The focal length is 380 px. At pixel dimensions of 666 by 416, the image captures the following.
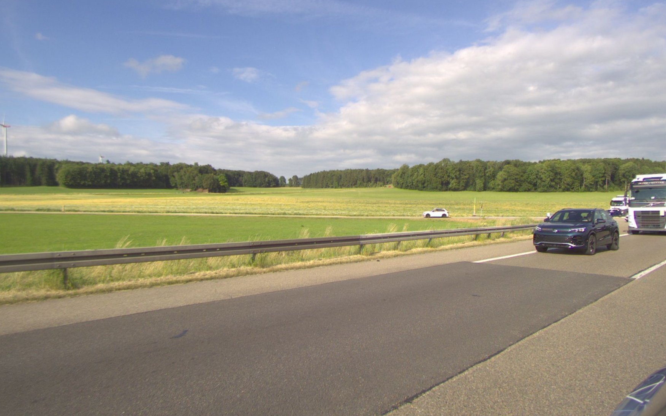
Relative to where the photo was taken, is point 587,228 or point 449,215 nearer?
point 587,228

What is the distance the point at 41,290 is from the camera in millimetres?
6784

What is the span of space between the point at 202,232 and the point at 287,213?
3890cm

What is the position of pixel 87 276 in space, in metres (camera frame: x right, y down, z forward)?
(-7.11, 1.90, 11.00)

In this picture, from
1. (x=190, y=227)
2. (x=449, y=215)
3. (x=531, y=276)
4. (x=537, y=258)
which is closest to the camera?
(x=531, y=276)

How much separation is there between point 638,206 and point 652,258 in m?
15.8

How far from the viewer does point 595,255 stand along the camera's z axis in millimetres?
12484

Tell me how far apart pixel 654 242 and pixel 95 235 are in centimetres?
4371

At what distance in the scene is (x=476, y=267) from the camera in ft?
33.3

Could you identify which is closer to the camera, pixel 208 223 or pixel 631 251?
pixel 631 251

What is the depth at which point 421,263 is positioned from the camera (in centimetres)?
1093

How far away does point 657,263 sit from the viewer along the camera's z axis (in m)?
10.5

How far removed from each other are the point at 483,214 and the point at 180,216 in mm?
54846

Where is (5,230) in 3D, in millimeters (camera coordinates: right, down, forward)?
(-36731, 2400, 42643)

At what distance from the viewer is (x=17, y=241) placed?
31900 mm

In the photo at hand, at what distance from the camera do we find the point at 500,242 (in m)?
17.7

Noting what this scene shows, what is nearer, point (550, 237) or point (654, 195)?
point (550, 237)

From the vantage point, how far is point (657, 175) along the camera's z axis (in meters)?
25.4

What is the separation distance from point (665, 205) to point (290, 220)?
48616 millimetres

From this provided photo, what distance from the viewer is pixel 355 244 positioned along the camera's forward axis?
40.3 ft

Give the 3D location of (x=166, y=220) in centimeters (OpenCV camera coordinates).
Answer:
(-2782, 199, 6344)

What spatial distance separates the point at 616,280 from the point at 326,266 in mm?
6653

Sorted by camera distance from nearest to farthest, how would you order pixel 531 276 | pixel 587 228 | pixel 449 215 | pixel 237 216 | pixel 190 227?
pixel 531 276
pixel 587 228
pixel 190 227
pixel 449 215
pixel 237 216
